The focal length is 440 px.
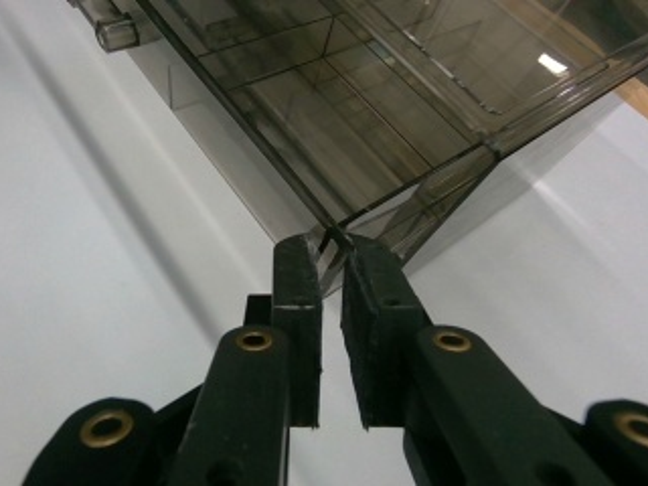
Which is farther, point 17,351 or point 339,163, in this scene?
point 339,163

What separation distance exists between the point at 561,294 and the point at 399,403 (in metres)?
0.187

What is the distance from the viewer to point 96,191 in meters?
0.200

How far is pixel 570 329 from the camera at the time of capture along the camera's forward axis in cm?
22.1

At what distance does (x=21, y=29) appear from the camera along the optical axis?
0.239 metres

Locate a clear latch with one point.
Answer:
[116,31]

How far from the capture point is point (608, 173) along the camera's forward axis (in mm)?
284

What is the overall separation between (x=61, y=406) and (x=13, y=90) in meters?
0.168

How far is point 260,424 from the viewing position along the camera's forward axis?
53 millimetres

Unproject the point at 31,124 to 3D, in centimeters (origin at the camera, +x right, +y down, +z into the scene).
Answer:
(-14.8, -6.0, 21.0)

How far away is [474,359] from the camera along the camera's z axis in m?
0.067

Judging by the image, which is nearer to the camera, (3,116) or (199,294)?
(199,294)

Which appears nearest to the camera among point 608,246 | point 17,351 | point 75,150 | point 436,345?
point 436,345

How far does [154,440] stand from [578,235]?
25.7cm

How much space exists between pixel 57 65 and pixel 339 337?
0.694 ft

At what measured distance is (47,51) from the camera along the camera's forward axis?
0.773 feet

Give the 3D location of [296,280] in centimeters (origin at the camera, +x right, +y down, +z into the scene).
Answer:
(-0.5, 0.7, 8.4)

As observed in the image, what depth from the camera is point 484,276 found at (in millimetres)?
225
